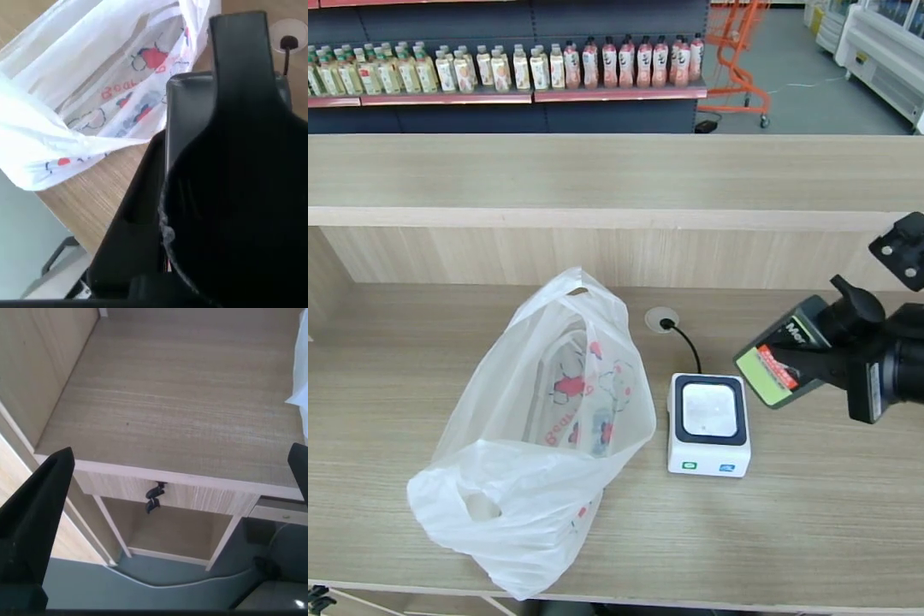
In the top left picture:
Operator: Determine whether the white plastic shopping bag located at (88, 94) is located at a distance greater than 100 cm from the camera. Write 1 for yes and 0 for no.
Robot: 0
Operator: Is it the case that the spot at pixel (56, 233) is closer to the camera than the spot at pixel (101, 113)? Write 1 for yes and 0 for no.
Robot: 0
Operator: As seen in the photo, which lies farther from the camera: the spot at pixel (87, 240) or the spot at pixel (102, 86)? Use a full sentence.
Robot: For the spot at pixel (87, 240) versus the spot at pixel (102, 86), the deeper object is the spot at pixel (102, 86).
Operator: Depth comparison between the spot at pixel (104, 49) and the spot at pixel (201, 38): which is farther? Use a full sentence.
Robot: When the spot at pixel (104, 49) and the spot at pixel (201, 38) are compared by camera distance, the farther is the spot at pixel (104, 49).
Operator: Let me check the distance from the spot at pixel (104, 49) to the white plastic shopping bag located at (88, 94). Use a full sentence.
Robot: As the crow flies, the spot at pixel (104, 49) to the white plastic shopping bag located at (88, 94) is 7.0 cm.
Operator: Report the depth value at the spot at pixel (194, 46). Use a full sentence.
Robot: Measured from the camera, the spot at pixel (194, 46) is 34.0 cm away.
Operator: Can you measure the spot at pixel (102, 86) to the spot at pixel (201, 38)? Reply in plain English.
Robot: Straight-line distance, the spot at pixel (102, 86) to the spot at pixel (201, 38): 16.8 cm.
